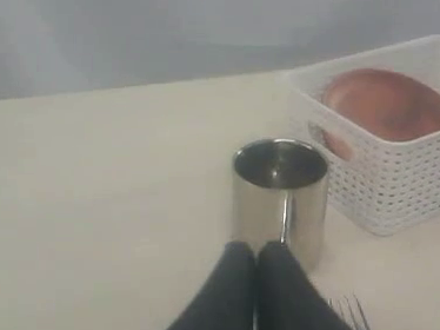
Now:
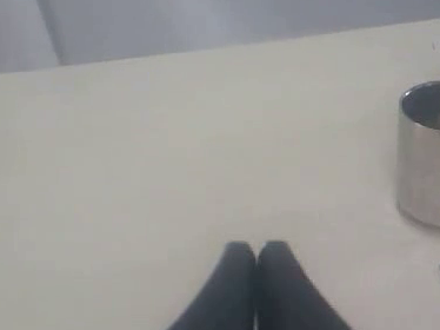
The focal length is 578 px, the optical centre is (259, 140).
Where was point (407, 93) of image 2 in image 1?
[239, 152]
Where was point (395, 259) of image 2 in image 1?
hidden
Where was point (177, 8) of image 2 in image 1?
[20, 48]
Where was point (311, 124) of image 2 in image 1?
[155, 175]
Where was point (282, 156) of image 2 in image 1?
[125, 209]
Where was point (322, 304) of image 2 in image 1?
on the gripper
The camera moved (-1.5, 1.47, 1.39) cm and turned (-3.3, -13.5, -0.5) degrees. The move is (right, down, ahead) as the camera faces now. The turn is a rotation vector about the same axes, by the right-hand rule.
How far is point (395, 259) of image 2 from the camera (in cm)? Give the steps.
Match in image 1: hidden, so can't triangulate
Depth ≈ 35.7 cm
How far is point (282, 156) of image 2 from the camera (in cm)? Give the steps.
Match in image 1: (125, 209)
Lens distortion: small
Without the rotation = (125, 209) rotated by (3.3, 13.5, 0.5) degrees = (263, 173)
Parallax in x = 263 - 282 = -19 px
Pixels from centre = 263 - 259 = 4 px
Depth = (focal length × move right - pixels from centre × move ahead) / parallax = (578 × (-1.5) - 4 × 1.39) / (-19) = (-867 - 5.56) / (-19) = -872.56 / (-19) = 45.9 cm
